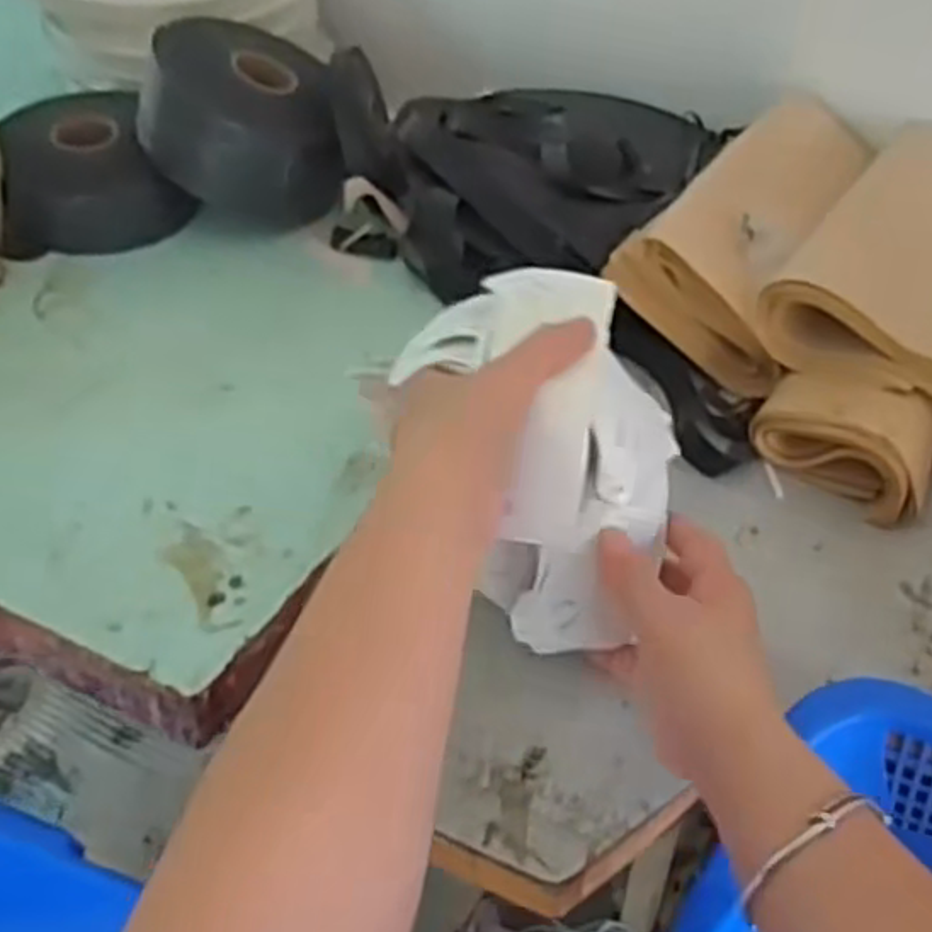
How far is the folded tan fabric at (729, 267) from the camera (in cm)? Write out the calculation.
Edges: (857, 132), (671, 345)
True size: about 18.5 cm
Size in the image = sqrt((857 - 671)^2 + (345 - 132)^2) = 283 px
Focal length: about 1080 px
Depth = focal length * true size / size in the image = 1080 * 18.5 / 283 = 70.6 cm
